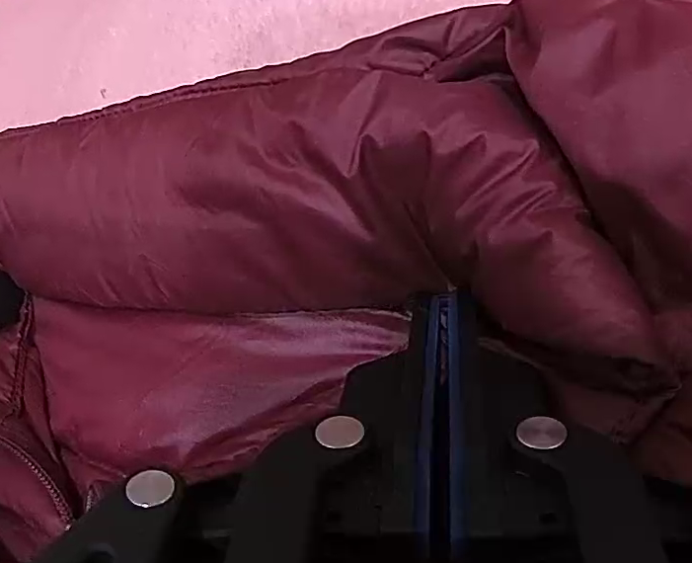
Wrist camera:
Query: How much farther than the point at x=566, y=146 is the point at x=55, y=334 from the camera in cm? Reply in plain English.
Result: Seen from the camera, the point at x=55, y=334 lies further off than the point at x=566, y=146 by about 8 cm.
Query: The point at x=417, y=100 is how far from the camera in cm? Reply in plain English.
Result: The depth of the point at x=417, y=100 is 10 cm.
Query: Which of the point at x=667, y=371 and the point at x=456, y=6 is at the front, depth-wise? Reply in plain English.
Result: Looking at the point at x=667, y=371 and the point at x=456, y=6, the camera sits closer to the point at x=667, y=371.
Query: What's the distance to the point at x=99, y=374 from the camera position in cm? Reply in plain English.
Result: The scene depth at the point at x=99, y=374 is 15 cm.
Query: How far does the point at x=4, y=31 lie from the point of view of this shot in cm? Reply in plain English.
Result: The point at x=4, y=31 lies at roughly 27 cm from the camera.
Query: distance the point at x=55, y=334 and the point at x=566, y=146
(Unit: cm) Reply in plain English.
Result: The distance separating the point at x=55, y=334 and the point at x=566, y=146 is roughly 15 cm.
